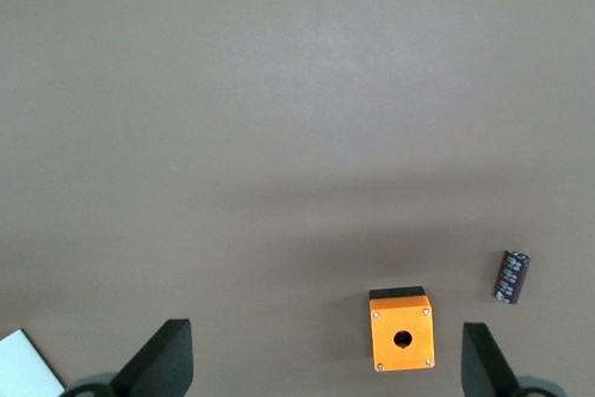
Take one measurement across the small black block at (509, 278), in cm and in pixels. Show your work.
Physical span ≈ 6.7 cm
Opposite edges: (502, 302), (519, 251)
Apparent span = √((519 - 502)² + (302 - 251)²) = 54 px
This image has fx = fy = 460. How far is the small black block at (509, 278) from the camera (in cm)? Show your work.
Depth = focal length · physical span / apparent span = 460 · 6.7 / 54 = 57.1 cm
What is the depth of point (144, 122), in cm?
56.9
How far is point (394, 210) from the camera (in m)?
0.589
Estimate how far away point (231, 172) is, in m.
0.579
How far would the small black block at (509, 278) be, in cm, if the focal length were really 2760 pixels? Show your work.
Depth = focal length · physical span / apparent span = 2760 · 6.7 / 54 = 342.4 cm
